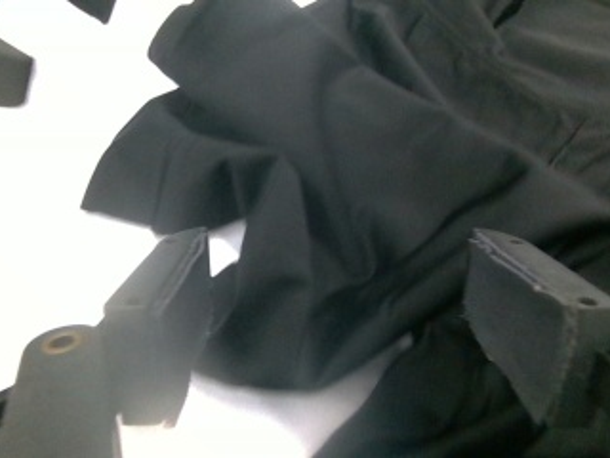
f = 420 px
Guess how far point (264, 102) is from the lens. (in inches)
7.2
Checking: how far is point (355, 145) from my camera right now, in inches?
6.6
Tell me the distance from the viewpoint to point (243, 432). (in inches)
5.0
